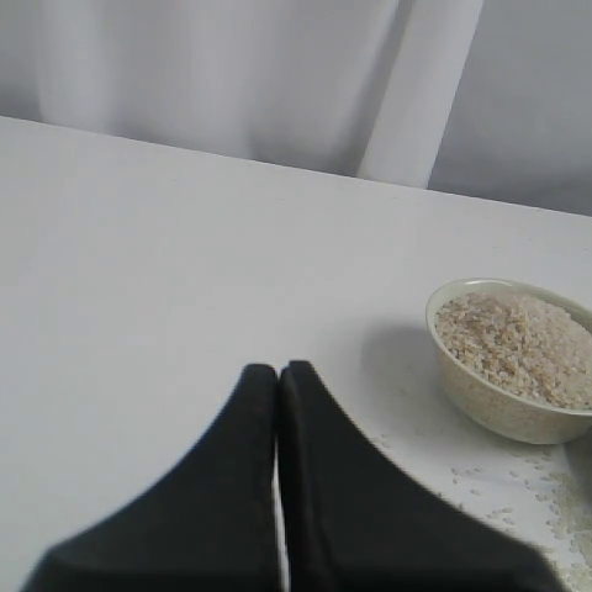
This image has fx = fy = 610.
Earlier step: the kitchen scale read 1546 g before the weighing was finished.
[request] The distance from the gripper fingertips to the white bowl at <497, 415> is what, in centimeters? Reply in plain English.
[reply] The gap is 26.1 cm.
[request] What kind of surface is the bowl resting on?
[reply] The bowl is resting on a flat white tabletop.
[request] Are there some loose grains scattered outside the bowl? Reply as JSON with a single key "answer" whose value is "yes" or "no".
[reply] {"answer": "yes"}
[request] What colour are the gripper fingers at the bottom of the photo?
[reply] The gripper fingers are black.
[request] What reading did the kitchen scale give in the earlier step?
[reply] The kitchen scale read 1546 g.
